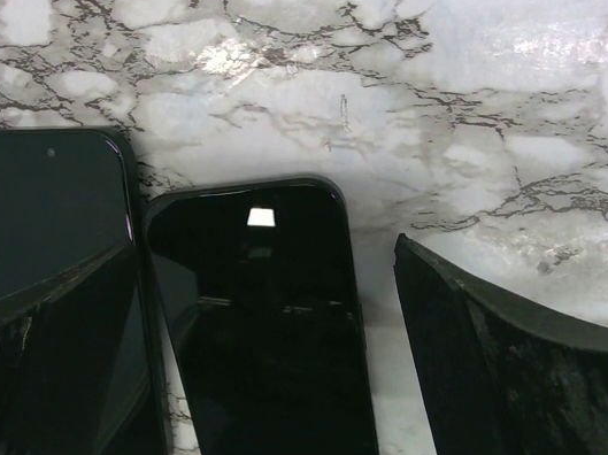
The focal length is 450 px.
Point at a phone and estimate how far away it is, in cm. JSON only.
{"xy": [253, 264], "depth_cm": 15.3}
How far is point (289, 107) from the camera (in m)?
0.147
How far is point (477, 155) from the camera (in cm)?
14.0
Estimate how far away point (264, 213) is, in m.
0.147
